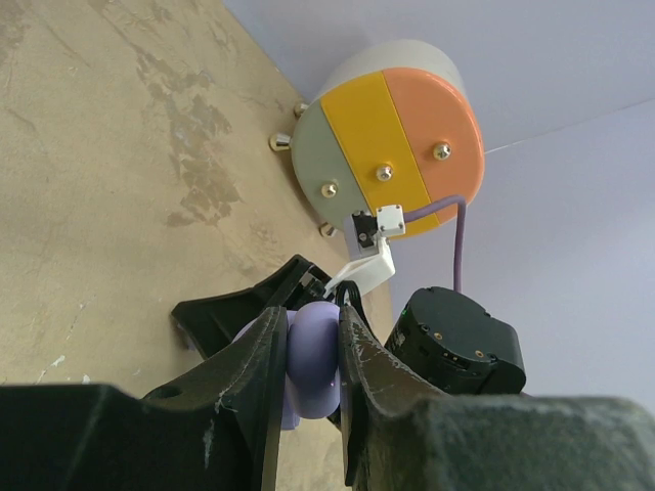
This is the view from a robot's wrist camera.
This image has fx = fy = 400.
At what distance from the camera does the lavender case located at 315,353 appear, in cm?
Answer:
approx. 13.0 centimetres
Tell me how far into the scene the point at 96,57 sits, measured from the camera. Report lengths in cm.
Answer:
approx. 31.7 centimetres
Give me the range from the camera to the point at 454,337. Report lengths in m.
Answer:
approx. 0.201 metres
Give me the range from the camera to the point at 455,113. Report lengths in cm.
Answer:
approx. 44.8 centimetres
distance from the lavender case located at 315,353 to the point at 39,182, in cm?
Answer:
approx. 23.5 centimetres
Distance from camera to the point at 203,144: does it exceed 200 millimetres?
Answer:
yep
